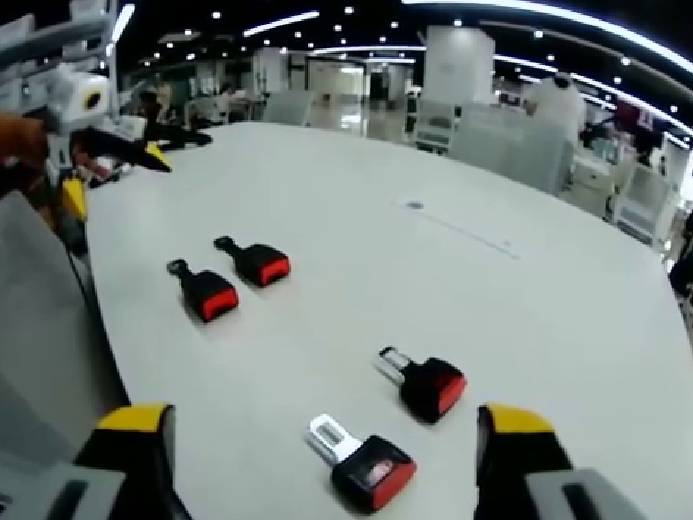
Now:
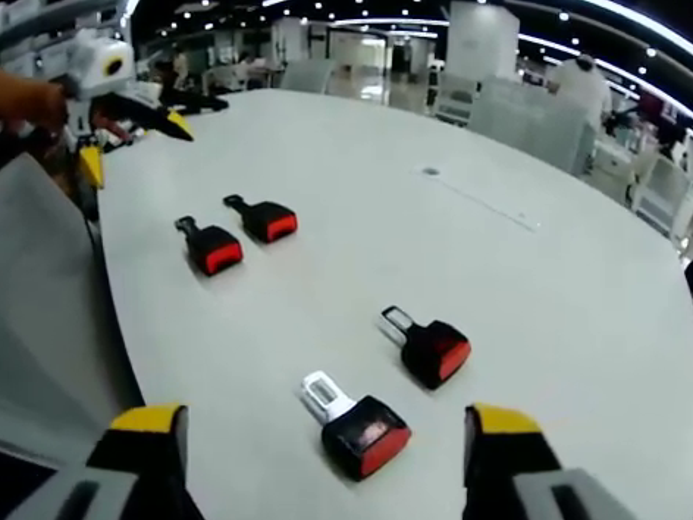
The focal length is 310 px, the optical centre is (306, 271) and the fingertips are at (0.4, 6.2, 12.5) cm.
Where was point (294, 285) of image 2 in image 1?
[291, 329]
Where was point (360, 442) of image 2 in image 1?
[369, 480]
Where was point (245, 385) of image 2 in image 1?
[252, 431]
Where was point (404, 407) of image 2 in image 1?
[407, 443]
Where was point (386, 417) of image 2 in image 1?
[392, 455]
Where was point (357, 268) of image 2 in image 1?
[351, 308]
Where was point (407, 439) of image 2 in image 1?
[412, 473]
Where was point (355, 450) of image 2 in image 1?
[365, 487]
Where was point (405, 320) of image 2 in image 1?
[402, 360]
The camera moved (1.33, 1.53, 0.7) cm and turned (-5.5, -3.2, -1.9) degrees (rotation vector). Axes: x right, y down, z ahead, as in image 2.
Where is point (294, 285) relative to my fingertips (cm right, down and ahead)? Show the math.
Same point in image 1: (291, 329)
Lens distortion: small
With the camera's turn undone = (291, 329) rotated by (5.5, 3.2, 1.9) degrees = (307, 298)
Shift in x = 307 - 294 = 13 px
Pixels from centre = 307 - 306 = 1 px
Depth = (focal length * move right - pixels from centre * move ahead) / shift = (310 * 1.33 - 1 * 0.7) / 13 = (412.3 - 0.7) / 13 = 411.6 / 13 = 31.7 cm
Right of the camera = (x - centre x) * depth / focal length = (294 - 306) * 31.7 / 310 = -1.2 cm
Down from the camera = (y - centre y) * depth / focal length = (285 - 271) * 31.7 / 310 = 1.4 cm
Offset = (right, down, depth) - fingertips = (-1.2, 1.4, 31.7) - (0.4, 6.2, 12.5) = (-1.6, -4.8, 19.2) cm
Is that point where the fingertips would close? no
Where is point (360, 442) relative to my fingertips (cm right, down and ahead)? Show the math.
Same point in image 1: (369, 480)
Lens distortion: too large to triangulate
Estimated depth ≈ 17.1 cm
Right of the camera ≈ 3.4 cm
Down from the camera ≈ 10.8 cm
Offset = (right, down, depth) - fingertips = (3.4, 10.8, 17.1) - (0.4, 6.2, 12.5) = (3.0, 4.6, 4.6) cm
Is that point where the fingertips would close? no
